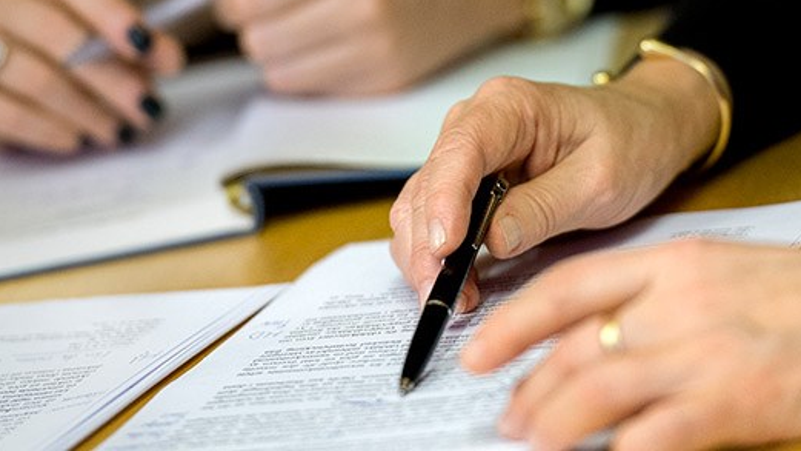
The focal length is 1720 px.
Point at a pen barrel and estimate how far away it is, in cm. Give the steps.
Position in the image: (425, 340)
Opposite edges: (409, 379), (440, 305)
Size in the image = √((440 - 409)² + (379 - 305)²) = 80 px
True size ≈ 3.7 cm
Distance from the camera = focal length · true size / size in the image = 1720 · 3.7 / 80 = 79.5 cm
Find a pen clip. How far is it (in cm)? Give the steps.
Position in the image: (491, 208)
Opposite edges: (474, 247), (503, 176)
Size in the image = √((503 - 474)² + (247 - 176)²) = 77 px
True size ≈ 3.9 cm
Distance from the camera = focal length · true size / size in the image = 1720 · 3.9 / 77 = 87.1 cm
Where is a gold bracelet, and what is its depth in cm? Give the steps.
Position in the image: (703, 71)
Opposite edges: (640, 45), (731, 125)
Size in the image = √((731 - 640)² + (125 - 45)²) = 121 px
True size ≈ 7.2 cm
Distance from the camera = focal length · true size / size in the image = 1720 · 7.2 / 121 = 102.3 cm
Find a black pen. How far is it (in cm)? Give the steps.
Position in the image: (451, 282)
Opposite edges: (402, 393), (498, 176)
Size in the image = √((498 - 402)² + (393 - 176)²) = 237 px
True size ≈ 11.4 cm
Distance from the camera = focal length · true size / size in the image = 1720 · 11.4 / 237 = 82.7 cm
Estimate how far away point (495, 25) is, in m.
1.346
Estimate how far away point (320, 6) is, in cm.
127.3
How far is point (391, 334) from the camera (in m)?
0.862
